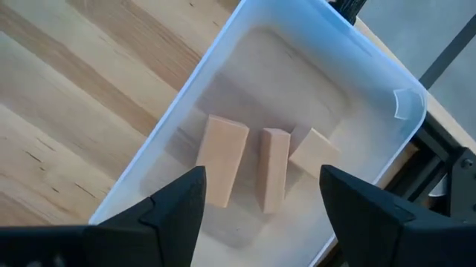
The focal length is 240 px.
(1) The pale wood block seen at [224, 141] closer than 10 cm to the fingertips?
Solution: yes
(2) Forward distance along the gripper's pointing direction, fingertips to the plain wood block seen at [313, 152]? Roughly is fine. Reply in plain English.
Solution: 7 cm from the fingertips.
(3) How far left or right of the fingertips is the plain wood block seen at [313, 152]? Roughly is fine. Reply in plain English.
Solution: It comes to 4 cm right.
